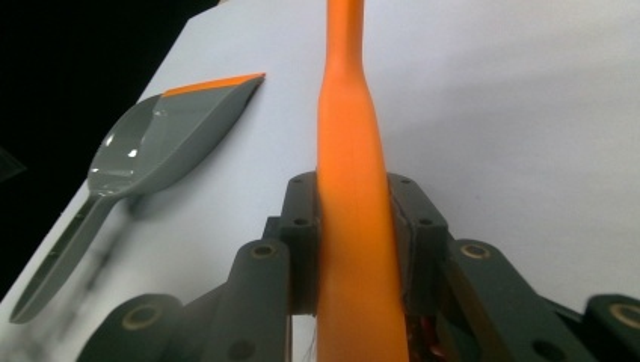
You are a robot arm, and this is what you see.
When the surface at (x=553, y=107) and the surface at (x=337, y=223) are compared by distance to the camera, the closer is the surface at (x=337, y=223).
The surface at (x=296, y=88) is at a depth of 9.9 inches.
Between the surface at (x=489, y=107) and the surface at (x=133, y=270), the nearer to the camera turns out to be the surface at (x=489, y=107).
As for the surface at (x=616, y=236) and the surface at (x=172, y=317), the farther away is the surface at (x=616, y=236).
